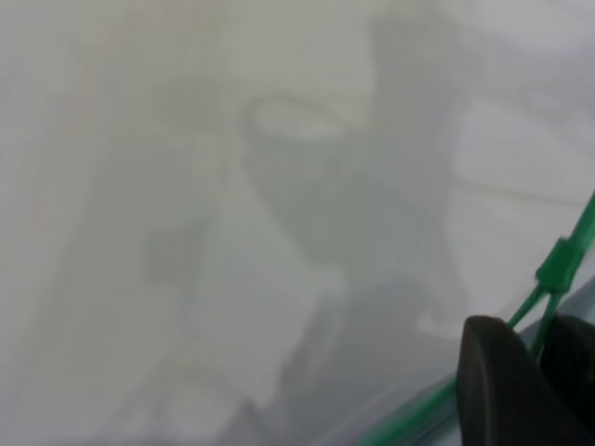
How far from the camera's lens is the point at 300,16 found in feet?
1.00

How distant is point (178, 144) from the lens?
270mm

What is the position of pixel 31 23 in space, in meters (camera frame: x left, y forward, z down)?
(0.135, 0.284, -0.102)

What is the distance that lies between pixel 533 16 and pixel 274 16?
0.15 m

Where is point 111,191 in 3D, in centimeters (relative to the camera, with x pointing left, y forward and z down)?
(8.7, 25.8, -1.7)

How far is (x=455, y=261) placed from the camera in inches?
10.61

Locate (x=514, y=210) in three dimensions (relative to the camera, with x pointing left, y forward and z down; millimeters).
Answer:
(-104, 283, -10)

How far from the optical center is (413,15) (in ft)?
1.04

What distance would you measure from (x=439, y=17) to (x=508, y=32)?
40mm

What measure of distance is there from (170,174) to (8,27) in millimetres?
112

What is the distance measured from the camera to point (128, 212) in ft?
0.84

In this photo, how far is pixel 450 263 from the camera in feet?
0.88

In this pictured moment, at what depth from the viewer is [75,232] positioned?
25.0cm

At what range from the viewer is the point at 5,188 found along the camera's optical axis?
0.823 feet

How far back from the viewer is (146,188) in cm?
26.1
